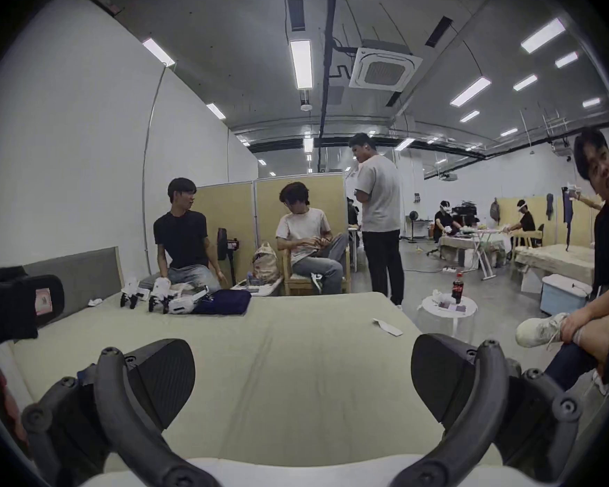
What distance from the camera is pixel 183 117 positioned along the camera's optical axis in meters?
2.044

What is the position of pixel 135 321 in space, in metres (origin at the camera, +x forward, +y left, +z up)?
(0.736, 0.895, -0.409)

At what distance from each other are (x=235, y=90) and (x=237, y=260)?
5725 millimetres

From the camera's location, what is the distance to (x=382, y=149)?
660.4cm

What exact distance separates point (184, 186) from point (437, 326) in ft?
6.002

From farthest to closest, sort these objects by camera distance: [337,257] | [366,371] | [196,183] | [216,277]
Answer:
[196,183] > [337,257] > [216,277] > [366,371]

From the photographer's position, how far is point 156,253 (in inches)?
67.45

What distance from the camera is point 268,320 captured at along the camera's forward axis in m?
0.838

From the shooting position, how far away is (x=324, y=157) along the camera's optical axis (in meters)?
6.767

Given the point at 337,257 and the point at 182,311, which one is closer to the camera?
the point at 182,311

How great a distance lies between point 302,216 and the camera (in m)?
1.741

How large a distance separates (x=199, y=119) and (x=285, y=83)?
12.150ft

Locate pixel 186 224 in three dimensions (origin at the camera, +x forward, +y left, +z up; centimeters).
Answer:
(134.5, 91.0, 15.1)

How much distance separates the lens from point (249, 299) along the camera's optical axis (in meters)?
1.060

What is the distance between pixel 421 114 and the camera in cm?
522.4

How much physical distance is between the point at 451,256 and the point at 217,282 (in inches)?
163.59

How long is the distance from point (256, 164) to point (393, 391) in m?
6.573

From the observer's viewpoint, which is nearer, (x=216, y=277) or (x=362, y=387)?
(x=362, y=387)

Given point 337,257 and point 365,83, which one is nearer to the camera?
point 337,257

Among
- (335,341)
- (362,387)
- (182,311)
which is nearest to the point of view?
(362,387)

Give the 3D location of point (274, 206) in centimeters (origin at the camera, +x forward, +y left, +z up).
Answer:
(211.4, 33.1, 40.4)

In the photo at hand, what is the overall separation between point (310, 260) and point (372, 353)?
1072mm

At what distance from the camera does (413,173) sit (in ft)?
21.219
